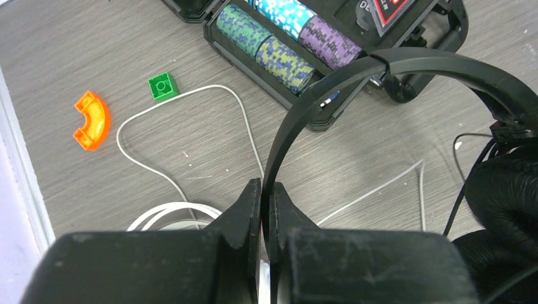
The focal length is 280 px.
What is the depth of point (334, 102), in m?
0.326
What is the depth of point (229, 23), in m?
0.335
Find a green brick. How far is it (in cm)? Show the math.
Pixel: (163, 87)
Endpoints: (158, 75), (168, 99)
Span in pixels = sqrt((168 - 158)^2 + (99 - 75)^2) = 26 px
Real span: about 3.8 cm
Depth = focal length * real span / span in pixels = 280 * 3.8 / 26 = 40.9 cm
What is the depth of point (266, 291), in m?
0.294
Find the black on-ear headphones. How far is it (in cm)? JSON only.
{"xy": [499, 191], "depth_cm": 13.0}
